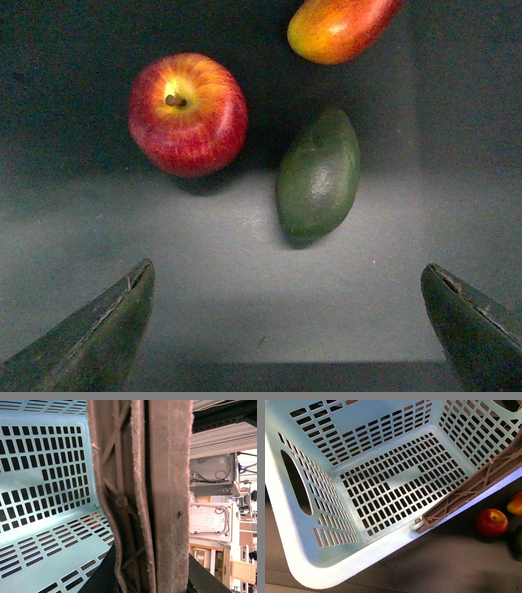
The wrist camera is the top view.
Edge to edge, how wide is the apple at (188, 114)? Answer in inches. Maybe 2.9in.
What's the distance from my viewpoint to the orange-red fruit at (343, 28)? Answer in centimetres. Around 22.1cm.
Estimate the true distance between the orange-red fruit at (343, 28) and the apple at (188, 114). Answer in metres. The distance is about 0.123m.
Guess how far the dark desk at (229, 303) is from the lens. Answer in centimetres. It's 24.2cm away.
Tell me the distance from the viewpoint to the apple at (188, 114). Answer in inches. Maybe 7.6in.
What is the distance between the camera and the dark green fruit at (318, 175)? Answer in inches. Around 7.9in.
